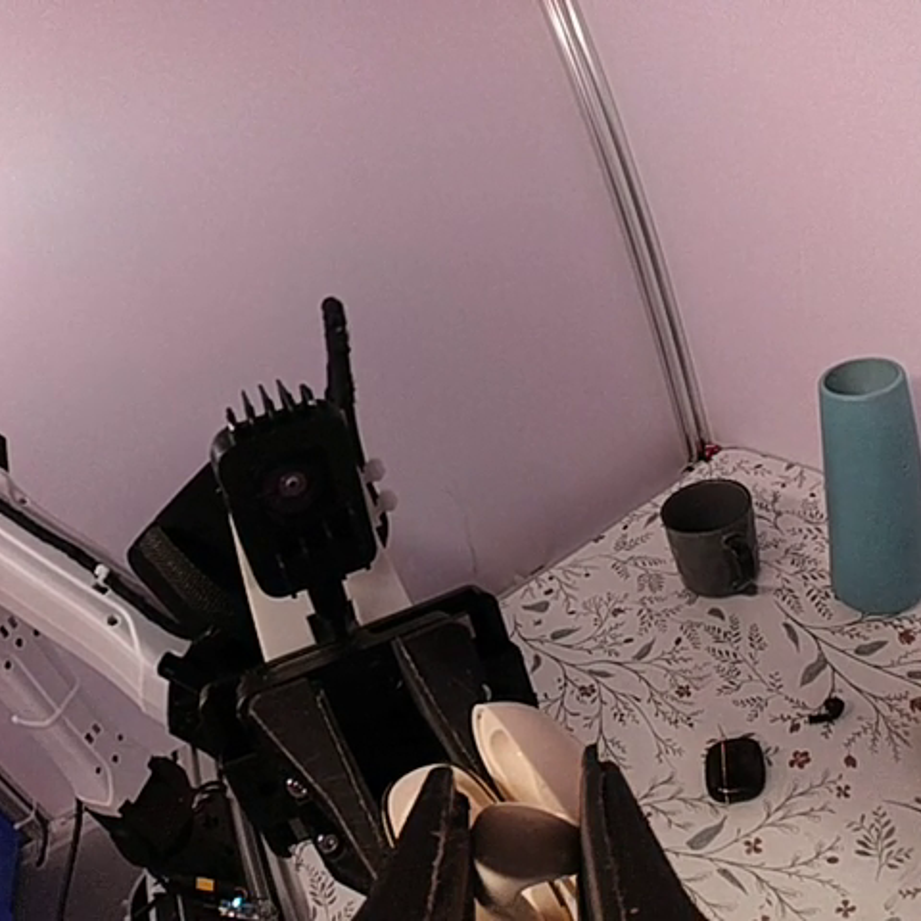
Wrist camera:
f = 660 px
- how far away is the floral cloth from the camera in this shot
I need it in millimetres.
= 351
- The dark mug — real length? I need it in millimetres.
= 113
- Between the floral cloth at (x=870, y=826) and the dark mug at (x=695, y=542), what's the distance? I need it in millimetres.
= 299
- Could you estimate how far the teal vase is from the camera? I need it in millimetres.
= 439
